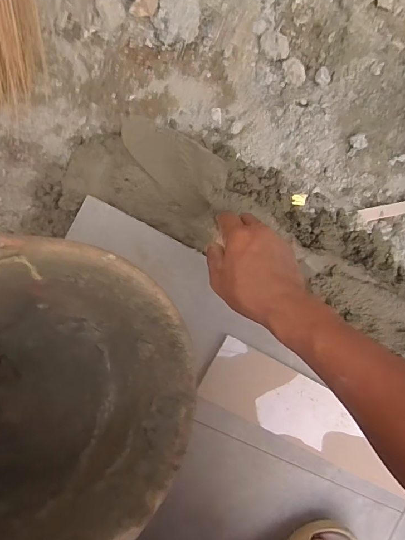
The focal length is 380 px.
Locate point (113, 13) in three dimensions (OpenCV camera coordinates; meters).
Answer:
(-0.117, -0.335, 0.526)

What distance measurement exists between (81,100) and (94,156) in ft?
0.349

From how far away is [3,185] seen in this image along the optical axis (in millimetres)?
533

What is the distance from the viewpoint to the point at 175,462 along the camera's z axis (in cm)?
34.2

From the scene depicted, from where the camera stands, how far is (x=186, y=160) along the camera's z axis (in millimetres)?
438

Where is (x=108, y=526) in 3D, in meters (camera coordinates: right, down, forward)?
(-0.081, 0.220, 0.310)

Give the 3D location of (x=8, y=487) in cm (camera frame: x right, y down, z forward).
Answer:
(-19.0, 21.4, 36.1)

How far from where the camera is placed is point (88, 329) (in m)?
0.413

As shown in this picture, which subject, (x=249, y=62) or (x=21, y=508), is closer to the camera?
(x=21, y=508)

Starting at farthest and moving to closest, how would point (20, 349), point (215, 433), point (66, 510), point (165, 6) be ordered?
point (165, 6) → point (215, 433) → point (20, 349) → point (66, 510)

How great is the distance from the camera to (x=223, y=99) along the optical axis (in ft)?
1.894

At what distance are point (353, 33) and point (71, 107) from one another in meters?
0.415

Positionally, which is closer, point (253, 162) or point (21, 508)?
point (21, 508)

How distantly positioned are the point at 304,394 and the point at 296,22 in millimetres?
538

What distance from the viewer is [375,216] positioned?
589 millimetres

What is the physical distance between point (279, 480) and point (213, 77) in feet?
1.929

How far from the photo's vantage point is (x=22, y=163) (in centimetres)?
53.8

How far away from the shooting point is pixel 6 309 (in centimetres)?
41.3

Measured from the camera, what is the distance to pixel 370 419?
29.2cm

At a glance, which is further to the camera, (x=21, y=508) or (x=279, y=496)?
(x=279, y=496)

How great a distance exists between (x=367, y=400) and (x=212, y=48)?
53.0 centimetres

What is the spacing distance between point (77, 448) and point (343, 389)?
28.0 centimetres

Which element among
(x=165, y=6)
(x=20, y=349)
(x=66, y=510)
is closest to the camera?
(x=66, y=510)
